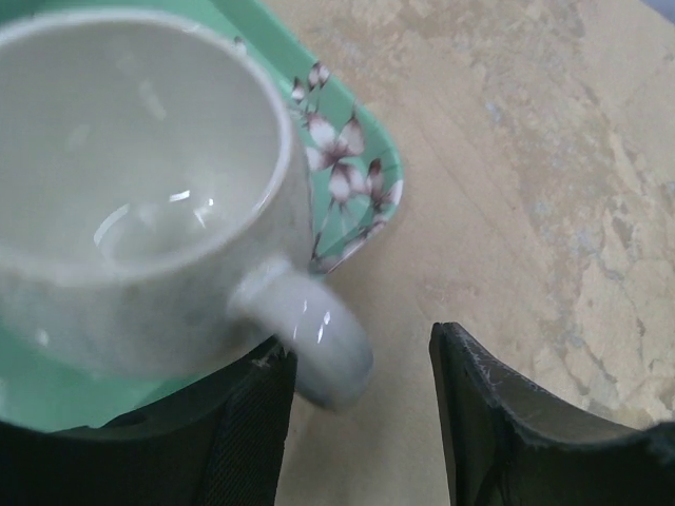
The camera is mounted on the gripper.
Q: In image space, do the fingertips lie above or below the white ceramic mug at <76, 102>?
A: The fingertips appear below the white ceramic mug at <76, 102> in the shot.
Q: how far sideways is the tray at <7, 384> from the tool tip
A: That's 122mm left.
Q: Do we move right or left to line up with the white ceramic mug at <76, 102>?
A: For the white ceramic mug at <76, 102>, it's left.
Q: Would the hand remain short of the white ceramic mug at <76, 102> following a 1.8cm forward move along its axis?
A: yes
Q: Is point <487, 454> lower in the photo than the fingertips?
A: Yes.
